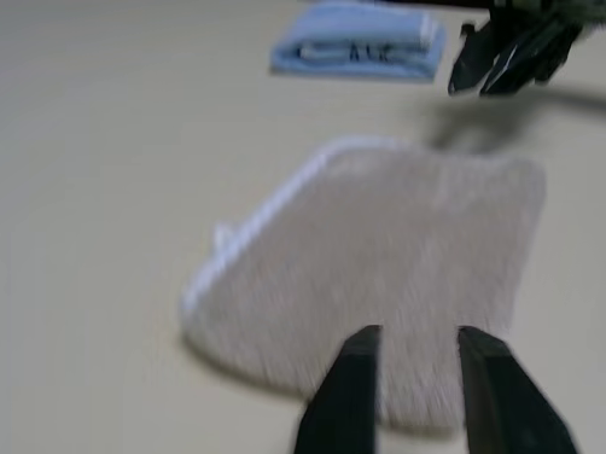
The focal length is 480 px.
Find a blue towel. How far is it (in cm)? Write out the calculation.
Location: (341, 39)
Edge pixels: (283, 36), (443, 42)
Apparent size = √((443 − 283)² + (42 − 36)²) = 160 px
Physical size ≈ 16.7 cm
Depth = focal length × physical size ÷ apparent size = 480 × 16.7 ÷ 160 = 50.1 cm
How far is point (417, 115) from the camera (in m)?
0.41
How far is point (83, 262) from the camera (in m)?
0.27
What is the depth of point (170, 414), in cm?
19.2
